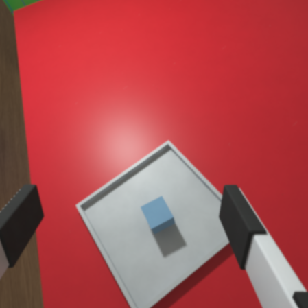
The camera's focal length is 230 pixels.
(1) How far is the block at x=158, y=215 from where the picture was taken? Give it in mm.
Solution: The z-distance from the camera to the block at x=158, y=215 is 402 mm.
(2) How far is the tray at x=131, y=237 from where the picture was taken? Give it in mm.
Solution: The z-distance from the camera to the tray at x=131, y=237 is 432 mm.
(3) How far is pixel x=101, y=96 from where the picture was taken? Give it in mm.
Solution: The z-distance from the camera to pixel x=101, y=96 is 634 mm.
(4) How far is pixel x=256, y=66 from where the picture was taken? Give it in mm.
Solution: The z-distance from the camera to pixel x=256, y=66 is 605 mm.
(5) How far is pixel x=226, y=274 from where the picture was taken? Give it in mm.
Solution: The z-distance from the camera to pixel x=226, y=274 is 385 mm.
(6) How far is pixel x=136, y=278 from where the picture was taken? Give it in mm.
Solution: The z-distance from the camera to pixel x=136, y=278 is 396 mm.
